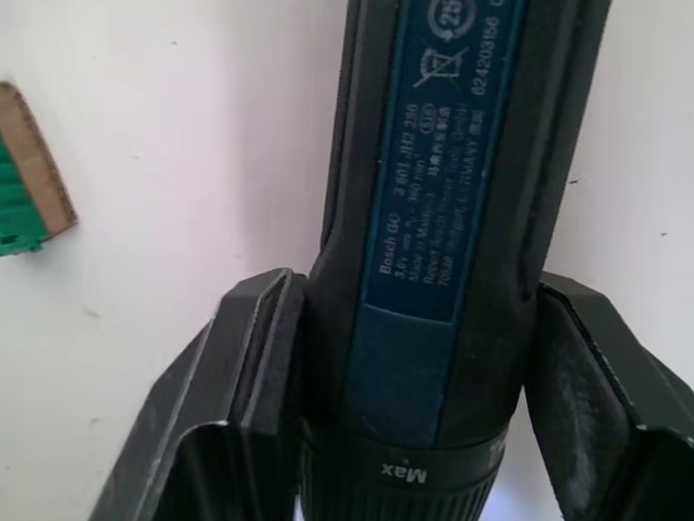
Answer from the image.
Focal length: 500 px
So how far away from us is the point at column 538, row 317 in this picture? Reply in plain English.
The distance from the camera to the point at column 538, row 317 is 0.080 meters.
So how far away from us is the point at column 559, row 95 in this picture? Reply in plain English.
The distance from the camera to the point at column 559, row 95 is 0.061 meters.
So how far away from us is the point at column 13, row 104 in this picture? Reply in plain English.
The distance from the camera to the point at column 13, row 104 is 0.135 meters.
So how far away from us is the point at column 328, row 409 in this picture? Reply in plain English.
The distance from the camera to the point at column 328, row 409 is 0.078 meters.
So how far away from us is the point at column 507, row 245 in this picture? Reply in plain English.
The distance from the camera to the point at column 507, row 245 is 0.066 meters.
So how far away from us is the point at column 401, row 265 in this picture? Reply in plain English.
The distance from the camera to the point at column 401, row 265 is 0.068 meters.
